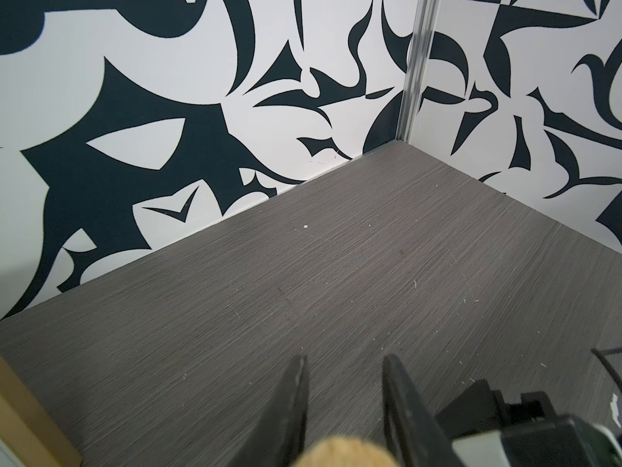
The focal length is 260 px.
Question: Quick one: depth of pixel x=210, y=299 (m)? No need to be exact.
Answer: 0.39 m.

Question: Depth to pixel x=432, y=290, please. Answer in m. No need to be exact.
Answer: 0.38 m.

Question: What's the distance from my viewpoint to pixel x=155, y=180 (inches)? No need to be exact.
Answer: 16 in.

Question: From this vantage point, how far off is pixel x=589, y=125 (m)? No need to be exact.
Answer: 0.40 m.

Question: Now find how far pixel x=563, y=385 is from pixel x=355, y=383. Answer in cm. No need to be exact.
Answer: 25 cm.

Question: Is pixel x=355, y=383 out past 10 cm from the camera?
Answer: Yes.

